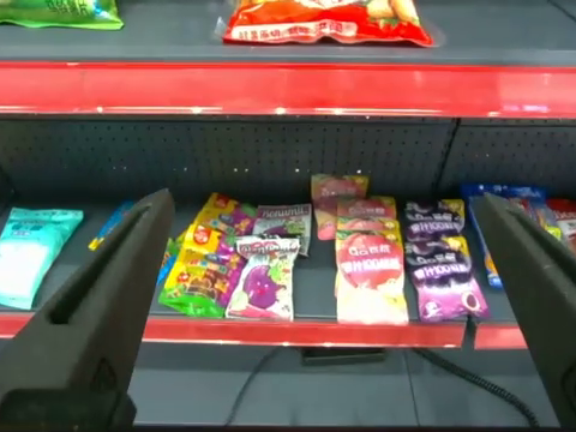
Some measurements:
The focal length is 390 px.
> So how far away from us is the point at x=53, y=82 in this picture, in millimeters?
339 millimeters
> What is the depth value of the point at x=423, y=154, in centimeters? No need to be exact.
74 centimeters
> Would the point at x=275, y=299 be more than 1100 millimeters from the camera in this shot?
no
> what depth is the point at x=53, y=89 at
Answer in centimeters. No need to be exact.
34 centimeters
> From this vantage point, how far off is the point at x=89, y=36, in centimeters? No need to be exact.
37 centimeters
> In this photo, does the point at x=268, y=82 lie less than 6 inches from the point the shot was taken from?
no
